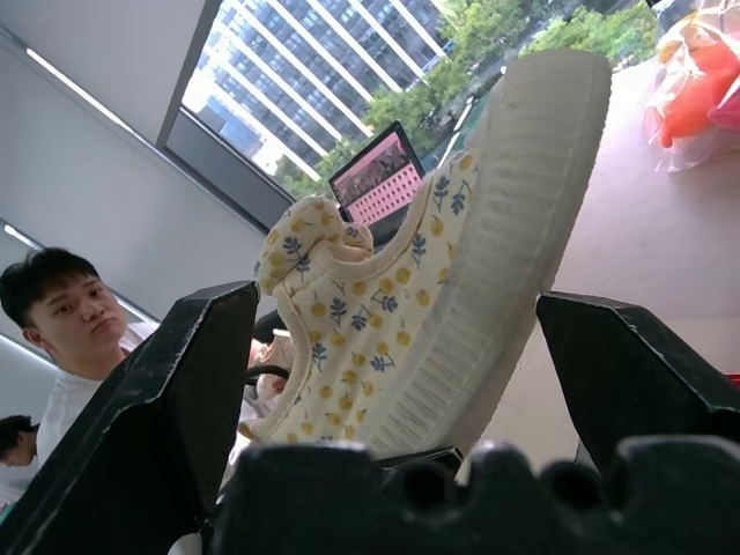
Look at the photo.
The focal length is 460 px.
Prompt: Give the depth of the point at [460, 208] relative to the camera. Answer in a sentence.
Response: Its depth is about 13.1 centimeters.

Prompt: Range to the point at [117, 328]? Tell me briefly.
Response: Estimated at 89.1 centimeters.

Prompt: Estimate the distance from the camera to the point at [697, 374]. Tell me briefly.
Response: About 6.2 centimeters from the camera.

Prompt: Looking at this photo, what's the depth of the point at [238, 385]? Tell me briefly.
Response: Looks like 8.4 centimeters.

